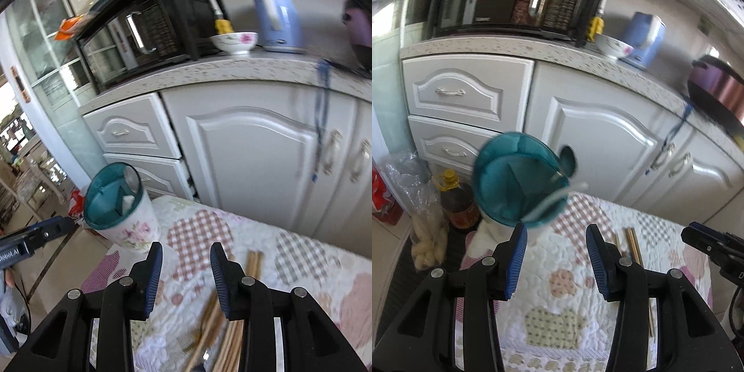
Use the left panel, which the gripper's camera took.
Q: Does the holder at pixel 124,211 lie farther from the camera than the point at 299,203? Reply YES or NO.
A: NO.
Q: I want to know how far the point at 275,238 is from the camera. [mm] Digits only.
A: 266
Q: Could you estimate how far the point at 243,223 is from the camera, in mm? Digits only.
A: 308
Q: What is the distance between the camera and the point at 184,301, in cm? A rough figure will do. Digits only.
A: 23
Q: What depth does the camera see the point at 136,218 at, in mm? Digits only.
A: 261
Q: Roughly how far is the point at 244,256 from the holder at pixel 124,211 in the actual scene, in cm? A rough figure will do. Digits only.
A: 21
